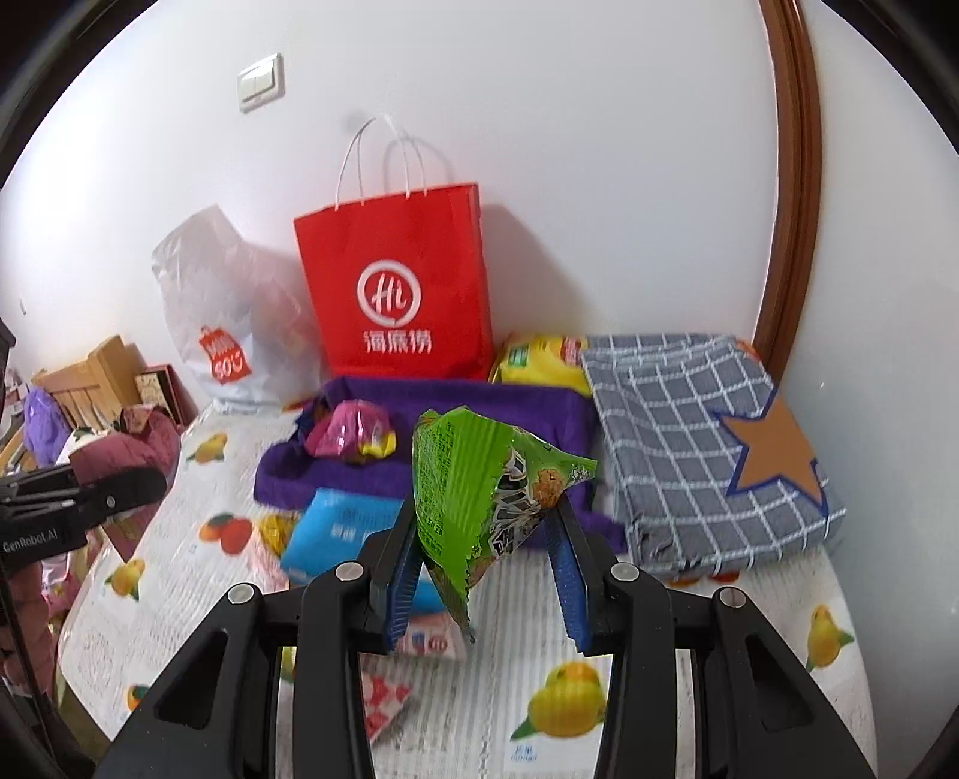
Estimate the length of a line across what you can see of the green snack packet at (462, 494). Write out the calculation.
Real span: about 4.0 cm
Edge pixels: (412, 456), (522, 540)
Span in pixels = sqrt((522 - 412)^2 + (540 - 456)^2) = 138 px
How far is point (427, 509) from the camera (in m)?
0.093
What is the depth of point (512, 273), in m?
0.506
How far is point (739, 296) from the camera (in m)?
0.474
